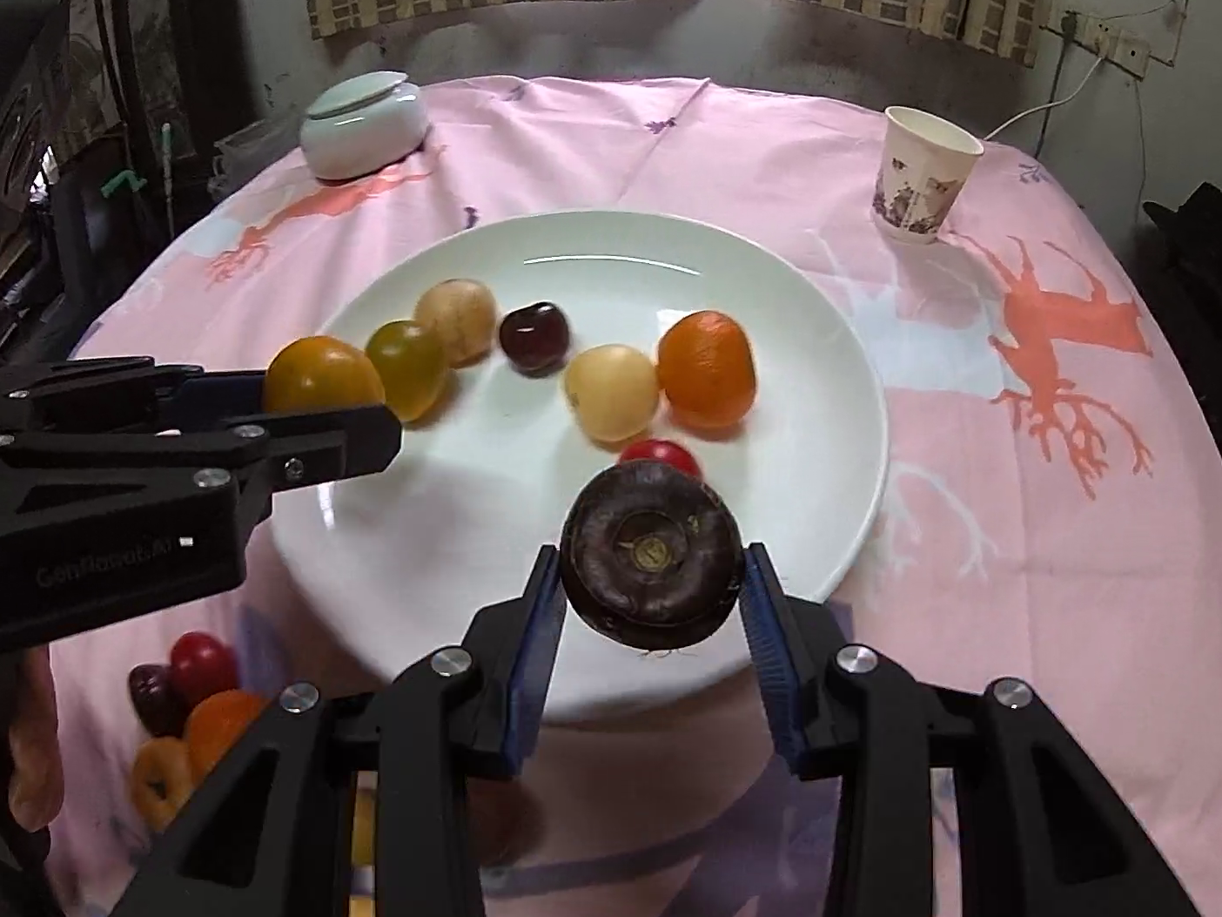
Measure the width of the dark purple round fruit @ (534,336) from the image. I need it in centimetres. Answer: roughly 3.2 centimetres
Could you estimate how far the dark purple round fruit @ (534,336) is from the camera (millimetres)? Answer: roughly 230 millimetres
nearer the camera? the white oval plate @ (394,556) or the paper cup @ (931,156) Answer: the white oval plate
